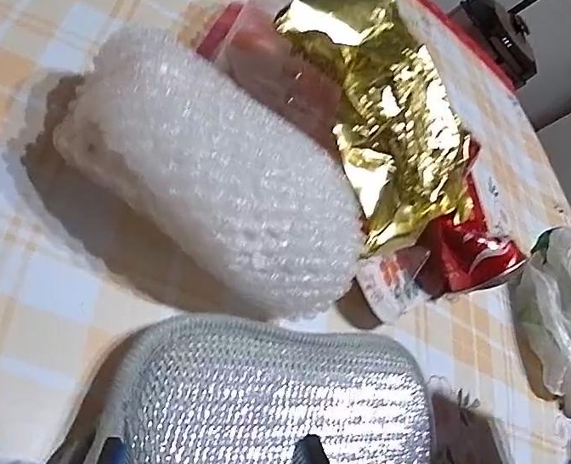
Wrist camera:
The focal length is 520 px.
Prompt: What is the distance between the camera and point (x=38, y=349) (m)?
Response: About 0.152 m

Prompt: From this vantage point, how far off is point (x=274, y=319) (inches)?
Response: About 8.6 in

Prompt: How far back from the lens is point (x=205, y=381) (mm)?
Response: About 165 mm

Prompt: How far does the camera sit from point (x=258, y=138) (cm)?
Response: About 18.3 cm

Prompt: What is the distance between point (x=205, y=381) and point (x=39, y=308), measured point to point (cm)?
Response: About 6.1 cm

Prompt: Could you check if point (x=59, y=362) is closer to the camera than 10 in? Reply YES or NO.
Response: YES

